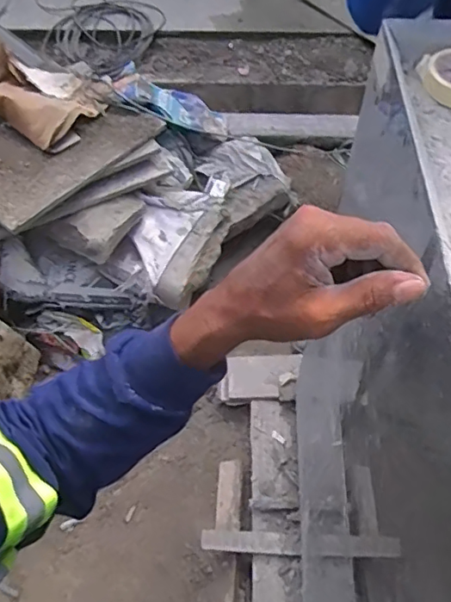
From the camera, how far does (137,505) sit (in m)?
1.481

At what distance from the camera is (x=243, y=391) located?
1594mm

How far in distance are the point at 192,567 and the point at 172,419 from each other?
44.67 inches

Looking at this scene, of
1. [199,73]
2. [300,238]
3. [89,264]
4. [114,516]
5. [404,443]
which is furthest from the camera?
[199,73]

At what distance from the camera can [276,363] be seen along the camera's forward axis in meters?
1.614

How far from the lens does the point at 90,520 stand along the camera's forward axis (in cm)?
145.7

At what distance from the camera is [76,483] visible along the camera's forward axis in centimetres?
42.0

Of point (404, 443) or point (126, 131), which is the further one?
point (126, 131)

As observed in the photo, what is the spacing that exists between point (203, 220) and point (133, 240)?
236mm

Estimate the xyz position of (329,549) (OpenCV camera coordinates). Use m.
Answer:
(0.254, 0.606, 1.324)

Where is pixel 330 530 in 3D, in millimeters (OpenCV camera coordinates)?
(261, 567, 1336)

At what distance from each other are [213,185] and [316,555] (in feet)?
3.950

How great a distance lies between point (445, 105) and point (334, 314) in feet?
1.603

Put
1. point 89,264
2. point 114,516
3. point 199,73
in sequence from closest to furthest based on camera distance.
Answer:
point 114,516 → point 89,264 → point 199,73

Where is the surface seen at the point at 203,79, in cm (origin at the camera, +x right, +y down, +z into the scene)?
(-10.1, -101.9, 244.4)

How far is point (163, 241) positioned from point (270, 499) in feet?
2.721

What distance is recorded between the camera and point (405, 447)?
1.314 m

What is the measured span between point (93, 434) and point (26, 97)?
161.1cm

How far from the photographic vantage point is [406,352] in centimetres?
57.1

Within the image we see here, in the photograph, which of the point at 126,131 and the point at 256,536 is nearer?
the point at 256,536

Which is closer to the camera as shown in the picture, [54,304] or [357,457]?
[357,457]

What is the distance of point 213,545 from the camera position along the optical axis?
4.388 ft

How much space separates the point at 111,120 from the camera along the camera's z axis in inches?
67.68
